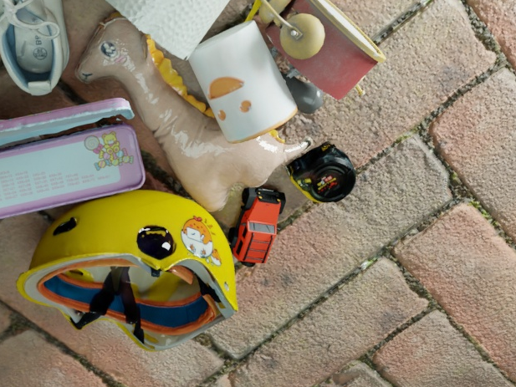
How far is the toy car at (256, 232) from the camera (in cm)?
94.1
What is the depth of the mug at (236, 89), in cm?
79.9
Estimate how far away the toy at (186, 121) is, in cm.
85.2
